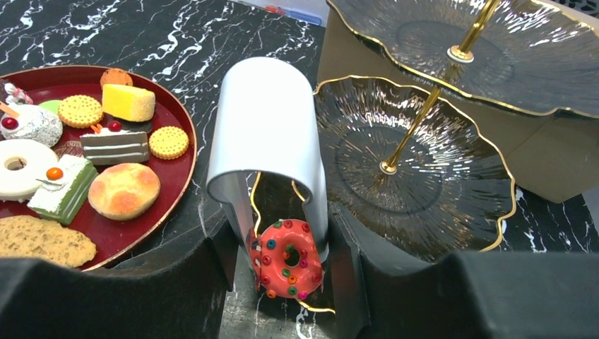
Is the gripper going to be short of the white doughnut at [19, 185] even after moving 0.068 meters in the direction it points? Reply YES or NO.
YES.
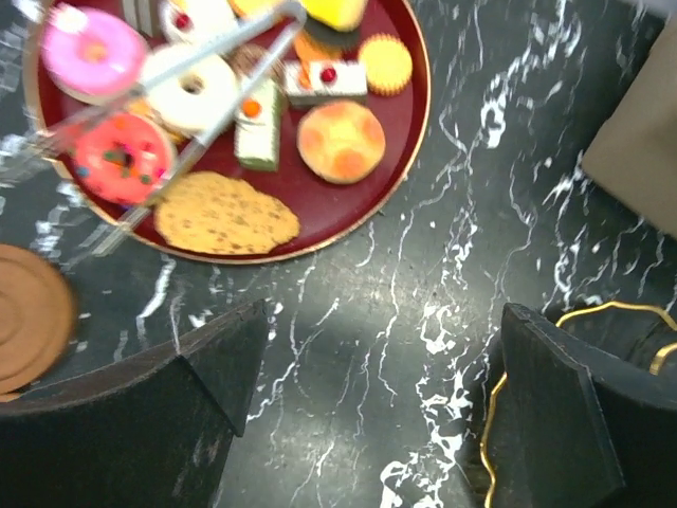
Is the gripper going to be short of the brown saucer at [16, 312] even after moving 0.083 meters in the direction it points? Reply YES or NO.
YES.
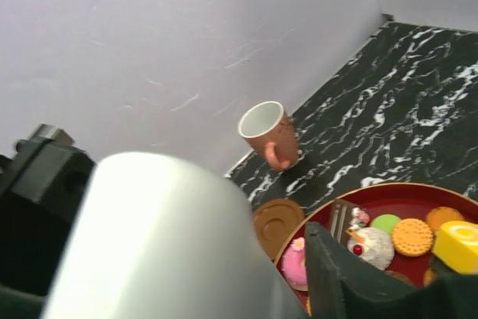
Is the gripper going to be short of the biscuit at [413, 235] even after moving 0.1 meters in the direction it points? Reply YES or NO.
YES.
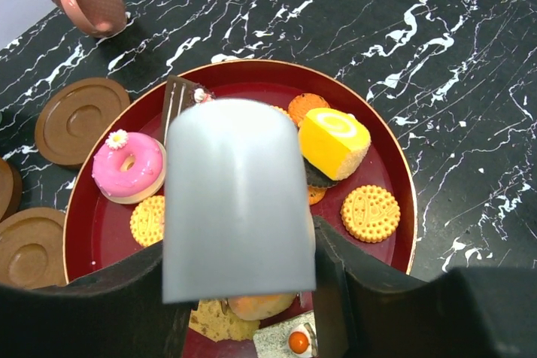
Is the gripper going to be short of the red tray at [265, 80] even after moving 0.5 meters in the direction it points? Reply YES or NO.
NO.
